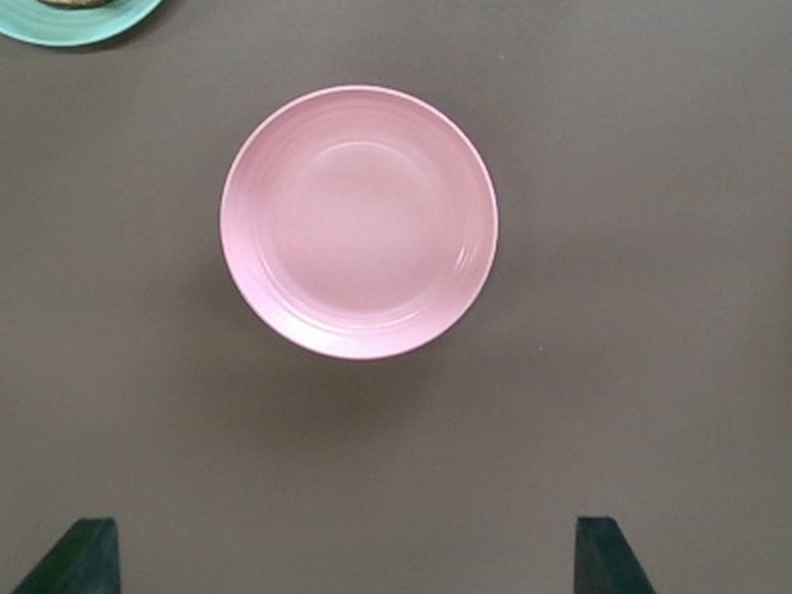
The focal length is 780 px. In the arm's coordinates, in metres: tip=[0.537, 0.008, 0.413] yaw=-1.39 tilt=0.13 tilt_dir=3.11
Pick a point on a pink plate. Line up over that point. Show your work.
Pink plate: pixel (359, 223)
Spot straight below the gripper: (399, 205)
Error right in the picture ≈ -0.030 m
Error up in the picture ≈ -0.013 m
Picture right, in the arm's axes = (cos(yaw), sin(yaw)) = (cos(-1.39), sin(-1.39)) = (0.180, -0.984)
Picture up, in the arm's axes = (-sin(yaw), cos(yaw)) = (0.984, 0.180)
Move = error right × picture right + error up × picture up = -0.030 × (0.180, -0.984) + (-0.013) × (0.984, 0.180) = (-0.018, 0.027) m
Goal = tip + move = (0.537, 0.008) + (-0.018, 0.027) = (0.519, 0.035) m
Length of the move = √((-0.018)² + 0.027²) = 0.032 m
Lined up already (within 0.02 m)? 0.032 ≥ 0.02, so no
